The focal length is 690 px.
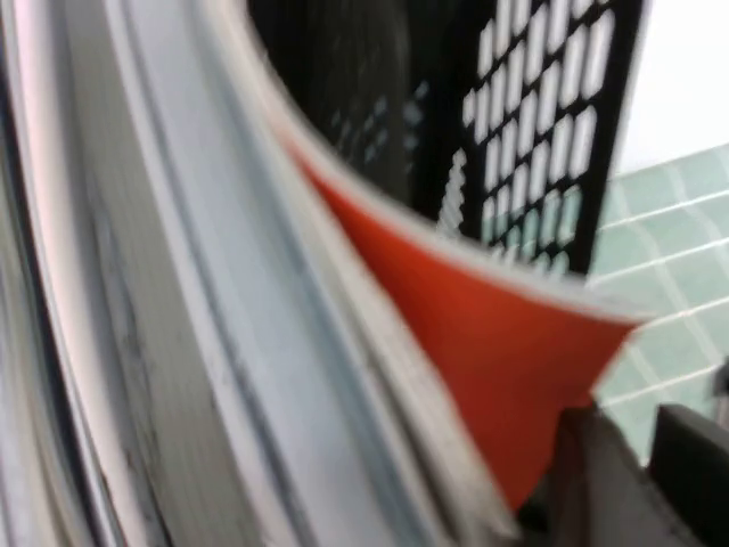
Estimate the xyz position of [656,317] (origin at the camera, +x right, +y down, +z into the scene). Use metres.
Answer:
(0.222, 0.028, 0.534)

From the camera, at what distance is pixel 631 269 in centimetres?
55.8

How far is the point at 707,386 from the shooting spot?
0.51 m

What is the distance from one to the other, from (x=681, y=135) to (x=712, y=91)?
0.155 feet

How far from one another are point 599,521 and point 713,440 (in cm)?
3.0

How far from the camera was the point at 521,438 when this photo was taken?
19.6 centimetres

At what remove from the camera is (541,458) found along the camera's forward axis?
197 millimetres

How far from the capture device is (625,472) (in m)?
0.09

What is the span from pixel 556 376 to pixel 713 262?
0.45 m

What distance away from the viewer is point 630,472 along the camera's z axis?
0.09 metres

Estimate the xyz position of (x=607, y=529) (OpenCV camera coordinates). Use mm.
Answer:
(27, 28, 78)

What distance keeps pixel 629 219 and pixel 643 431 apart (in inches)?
7.45

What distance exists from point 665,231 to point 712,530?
0.53 m

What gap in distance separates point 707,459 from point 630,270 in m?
0.49

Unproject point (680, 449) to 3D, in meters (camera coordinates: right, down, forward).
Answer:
(0.048, 0.026, 0.106)

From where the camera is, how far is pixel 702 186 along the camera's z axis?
0.61m

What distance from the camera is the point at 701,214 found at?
59.5 centimetres

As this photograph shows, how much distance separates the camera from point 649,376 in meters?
0.51
